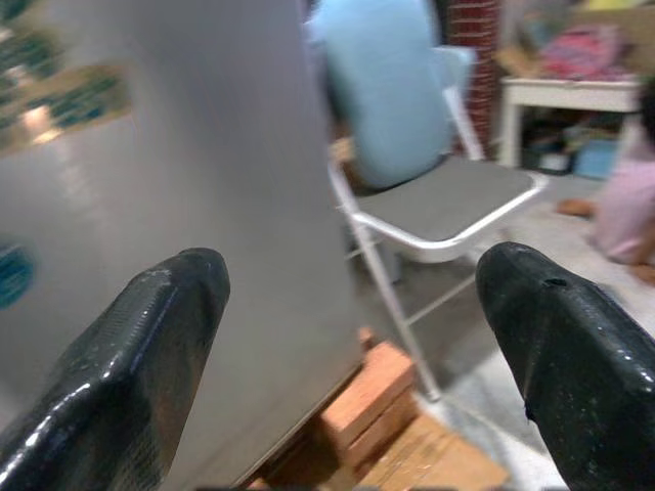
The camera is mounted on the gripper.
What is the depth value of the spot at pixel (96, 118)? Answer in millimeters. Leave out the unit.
370
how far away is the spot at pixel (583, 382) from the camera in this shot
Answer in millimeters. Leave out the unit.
66
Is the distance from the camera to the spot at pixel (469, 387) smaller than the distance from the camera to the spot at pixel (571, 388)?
No
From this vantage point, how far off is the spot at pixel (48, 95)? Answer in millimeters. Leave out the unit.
340
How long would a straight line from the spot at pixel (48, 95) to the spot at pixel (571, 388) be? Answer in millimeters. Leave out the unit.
408
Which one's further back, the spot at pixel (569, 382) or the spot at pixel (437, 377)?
spot at pixel (437, 377)
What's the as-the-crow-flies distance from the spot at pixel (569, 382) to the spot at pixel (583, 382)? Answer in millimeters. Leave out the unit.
4
